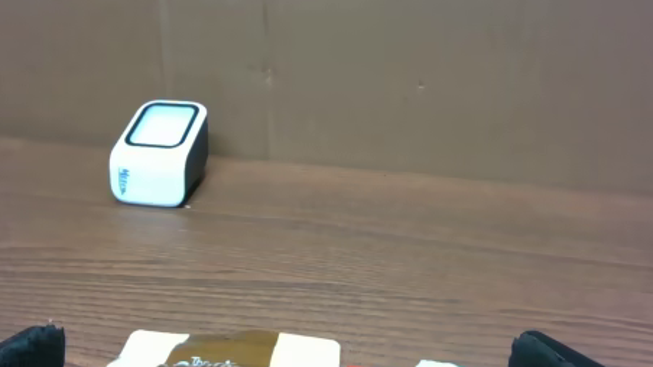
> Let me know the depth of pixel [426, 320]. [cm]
37.7 cm.
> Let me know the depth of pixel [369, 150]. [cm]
61.8 cm.
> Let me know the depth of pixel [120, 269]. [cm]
41.0 cm.
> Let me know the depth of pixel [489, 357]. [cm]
34.5 cm.
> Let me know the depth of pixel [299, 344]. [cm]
32.5 cm.
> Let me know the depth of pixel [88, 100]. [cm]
64.6 cm.
